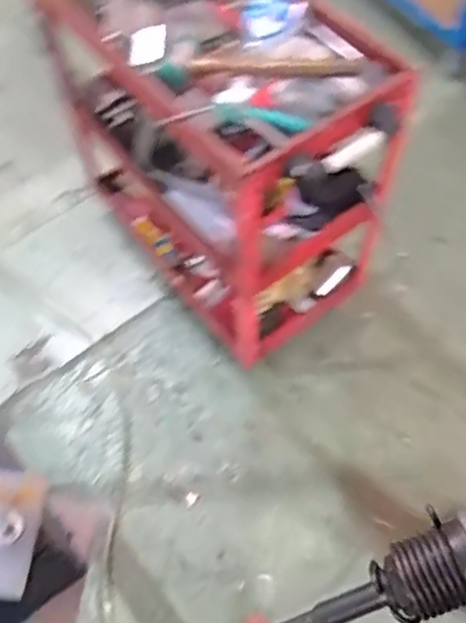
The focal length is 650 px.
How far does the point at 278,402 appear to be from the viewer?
1486mm

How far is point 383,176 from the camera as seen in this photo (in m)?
1.221

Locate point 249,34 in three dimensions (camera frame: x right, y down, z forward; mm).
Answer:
(28, -473, 1100)

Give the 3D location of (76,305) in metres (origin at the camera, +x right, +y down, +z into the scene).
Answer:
(-0.405, -0.017, 1.692)

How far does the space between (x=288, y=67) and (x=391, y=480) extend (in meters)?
0.870

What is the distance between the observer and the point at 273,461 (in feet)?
4.718

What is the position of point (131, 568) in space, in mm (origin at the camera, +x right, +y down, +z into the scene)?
(-206, 525, 1341)

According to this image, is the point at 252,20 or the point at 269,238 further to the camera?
the point at 269,238

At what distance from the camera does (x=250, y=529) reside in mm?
1357

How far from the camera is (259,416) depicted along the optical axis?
1456mm

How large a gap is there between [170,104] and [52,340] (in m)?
0.770

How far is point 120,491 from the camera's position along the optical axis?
1.409 metres

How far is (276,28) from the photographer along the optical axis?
107.2 cm

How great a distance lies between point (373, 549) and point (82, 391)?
0.750 m

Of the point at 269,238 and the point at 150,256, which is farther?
the point at 150,256

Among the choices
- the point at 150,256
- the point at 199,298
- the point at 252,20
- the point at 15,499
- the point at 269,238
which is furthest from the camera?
the point at 150,256

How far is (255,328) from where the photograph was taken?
4.359 ft

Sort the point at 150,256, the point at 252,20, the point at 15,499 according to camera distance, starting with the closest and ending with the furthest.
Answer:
the point at 15,499 < the point at 252,20 < the point at 150,256

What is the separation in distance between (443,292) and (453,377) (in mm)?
240

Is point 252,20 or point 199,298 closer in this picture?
point 252,20

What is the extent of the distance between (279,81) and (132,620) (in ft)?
3.391

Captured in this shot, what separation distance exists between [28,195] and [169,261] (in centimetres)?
54.2

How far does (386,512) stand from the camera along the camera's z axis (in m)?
1.362
